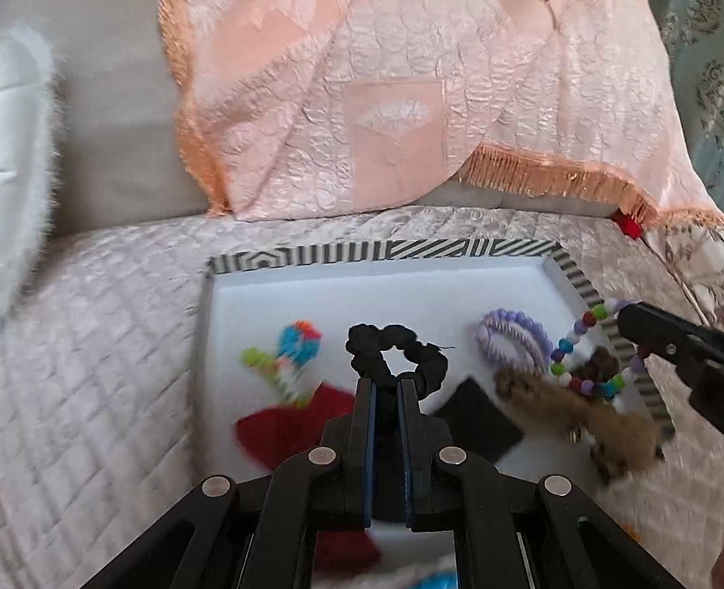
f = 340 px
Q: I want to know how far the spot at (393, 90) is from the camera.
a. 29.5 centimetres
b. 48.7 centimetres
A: a
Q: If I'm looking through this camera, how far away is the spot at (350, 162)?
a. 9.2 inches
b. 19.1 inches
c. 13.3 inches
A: c
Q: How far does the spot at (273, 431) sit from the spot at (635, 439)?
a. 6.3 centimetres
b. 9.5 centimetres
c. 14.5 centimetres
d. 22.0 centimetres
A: d
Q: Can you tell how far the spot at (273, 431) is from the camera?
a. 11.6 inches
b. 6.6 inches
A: b
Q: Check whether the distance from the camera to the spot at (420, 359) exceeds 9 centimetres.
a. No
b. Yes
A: b
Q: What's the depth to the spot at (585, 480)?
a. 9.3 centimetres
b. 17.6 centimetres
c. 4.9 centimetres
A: b
